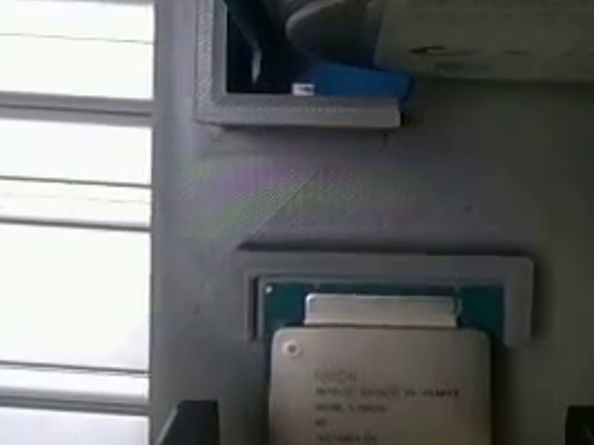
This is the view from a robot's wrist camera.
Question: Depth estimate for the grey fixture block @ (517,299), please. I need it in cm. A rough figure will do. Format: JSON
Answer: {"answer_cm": 17}

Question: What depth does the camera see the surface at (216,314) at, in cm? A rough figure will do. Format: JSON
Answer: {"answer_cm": 18}

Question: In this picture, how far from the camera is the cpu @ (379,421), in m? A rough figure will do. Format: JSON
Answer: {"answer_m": 0.17}

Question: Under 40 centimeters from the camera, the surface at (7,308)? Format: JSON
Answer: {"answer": true}

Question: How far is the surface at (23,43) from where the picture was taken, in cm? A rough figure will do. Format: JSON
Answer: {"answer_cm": 19}

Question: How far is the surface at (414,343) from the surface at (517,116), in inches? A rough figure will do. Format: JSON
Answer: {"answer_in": 2}

